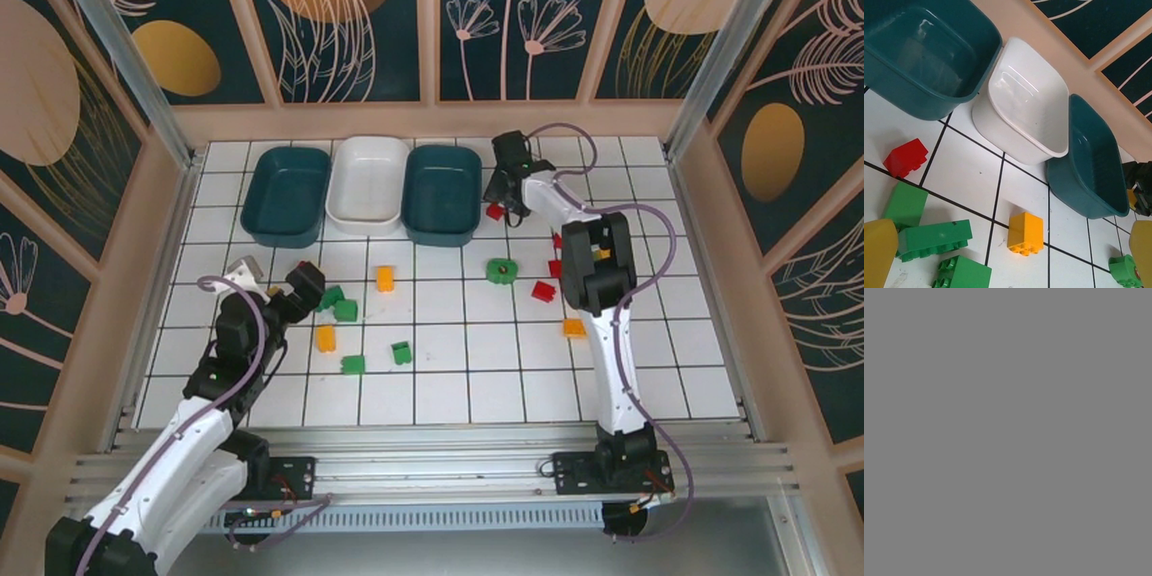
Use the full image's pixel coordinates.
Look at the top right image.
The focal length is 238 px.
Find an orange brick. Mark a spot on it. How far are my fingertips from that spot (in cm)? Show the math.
Where the fingertips would meet: pixel (1013, 231), depth ≈ 9.4 cm
Orange brick: pixel (1026, 233), depth ≈ 28.0 cm
Forward = object depth - fingertip depth = 28.0 - 9.4 = 18.6 cm
Right of the fingertips ≈ 1.8 cm
Down from the fingertips ≈ 7.0 cm
Total distance = √(forward² + right² + down²) = √(18.6² + 1.8² + 7.0²) = 20.0 cm
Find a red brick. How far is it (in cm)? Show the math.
Position in the image: (906, 157)
Edges: (888, 170), (924, 146)
Size in the image = √((924 - 888)² + (170 - 146)²) = 43 px
Physical size ≈ 4.3 cm
Distance = focal length × physical size / size in the image = 238 × 4.3 / 43 = 23.8 cm
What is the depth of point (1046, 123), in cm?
46.9
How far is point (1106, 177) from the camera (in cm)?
49.0
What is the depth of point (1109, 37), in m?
0.502
